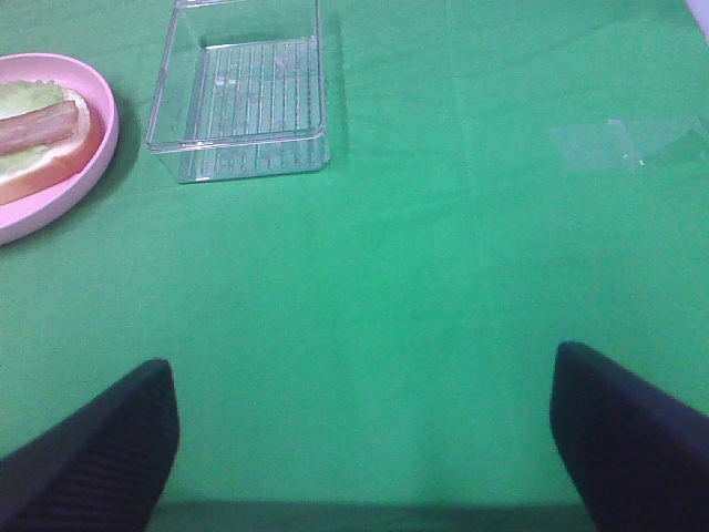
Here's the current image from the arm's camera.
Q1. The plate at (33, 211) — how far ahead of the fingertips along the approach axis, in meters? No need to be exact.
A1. About 0.28 m.

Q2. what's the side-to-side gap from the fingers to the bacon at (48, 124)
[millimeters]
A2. 237 mm left, more or less.

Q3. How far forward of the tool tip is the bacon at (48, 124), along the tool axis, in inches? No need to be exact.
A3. Something like 14 in.

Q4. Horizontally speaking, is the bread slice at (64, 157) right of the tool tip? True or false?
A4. false

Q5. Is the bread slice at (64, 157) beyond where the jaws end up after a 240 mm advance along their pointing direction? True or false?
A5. true

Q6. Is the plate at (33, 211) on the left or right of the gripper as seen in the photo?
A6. The plate at (33, 211)? left.

